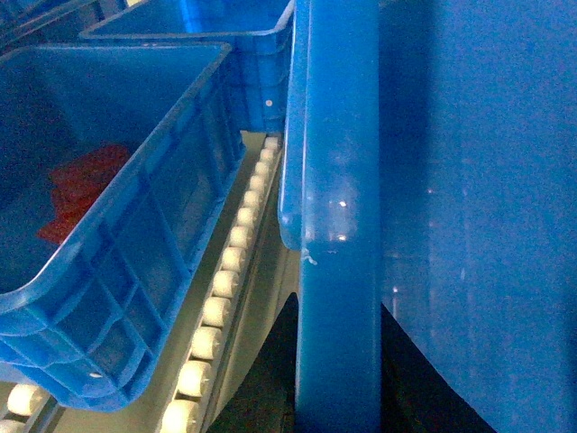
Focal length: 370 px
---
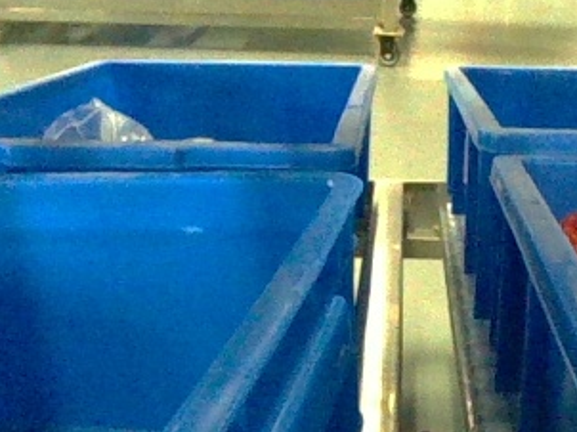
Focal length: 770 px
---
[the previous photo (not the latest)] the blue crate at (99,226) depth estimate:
0.248 m
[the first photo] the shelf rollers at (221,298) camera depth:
0.392 m
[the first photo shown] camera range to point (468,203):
0.220 m
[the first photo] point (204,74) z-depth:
0.416 m
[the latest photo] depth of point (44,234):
0.444 m
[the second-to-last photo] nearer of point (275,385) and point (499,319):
Point (275,385)
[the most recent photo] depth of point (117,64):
1.009 m
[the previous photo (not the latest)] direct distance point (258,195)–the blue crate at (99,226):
0.271 m
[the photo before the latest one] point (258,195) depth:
0.503 m
